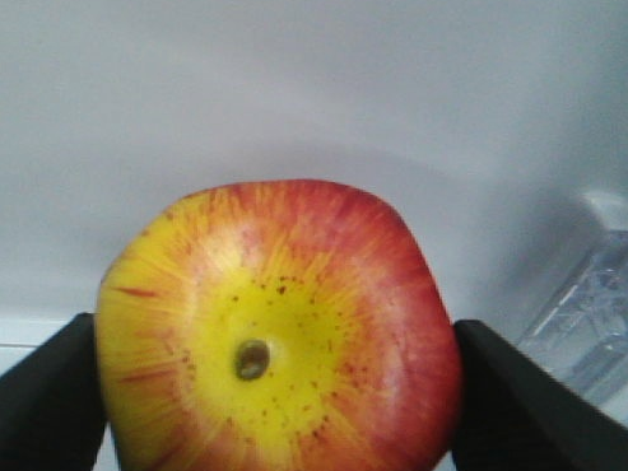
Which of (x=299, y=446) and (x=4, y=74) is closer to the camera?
(x=299, y=446)

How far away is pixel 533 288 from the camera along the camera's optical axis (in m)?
0.20

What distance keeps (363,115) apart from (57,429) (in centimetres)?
10.8

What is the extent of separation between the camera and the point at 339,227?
0.366 feet

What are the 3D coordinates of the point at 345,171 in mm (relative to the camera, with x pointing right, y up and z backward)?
(10, 20, -190)

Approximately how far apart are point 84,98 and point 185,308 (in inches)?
3.69

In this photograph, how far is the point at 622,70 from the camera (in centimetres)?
15.2

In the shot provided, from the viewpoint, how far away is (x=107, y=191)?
19.5 cm

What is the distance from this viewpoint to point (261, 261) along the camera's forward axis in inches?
4.26

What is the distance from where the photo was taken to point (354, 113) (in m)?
0.17

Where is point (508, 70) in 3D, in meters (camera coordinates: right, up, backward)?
(0.049, 0.042, -0.160)

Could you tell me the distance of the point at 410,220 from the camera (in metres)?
0.21

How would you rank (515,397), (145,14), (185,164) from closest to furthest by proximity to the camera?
(515,397) → (145,14) → (185,164)

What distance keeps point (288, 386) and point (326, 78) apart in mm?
88

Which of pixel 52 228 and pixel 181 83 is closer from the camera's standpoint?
pixel 181 83

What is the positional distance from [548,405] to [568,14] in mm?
97

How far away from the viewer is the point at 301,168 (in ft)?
0.62

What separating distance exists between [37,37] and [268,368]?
0.11 meters

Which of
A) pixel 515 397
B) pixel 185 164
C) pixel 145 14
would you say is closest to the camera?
pixel 515 397

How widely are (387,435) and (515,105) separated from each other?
10.0cm

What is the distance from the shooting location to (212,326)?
0.336 feet

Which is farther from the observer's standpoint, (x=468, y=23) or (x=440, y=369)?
(x=468, y=23)

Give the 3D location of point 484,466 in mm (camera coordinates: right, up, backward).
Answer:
(27, -37, -104)
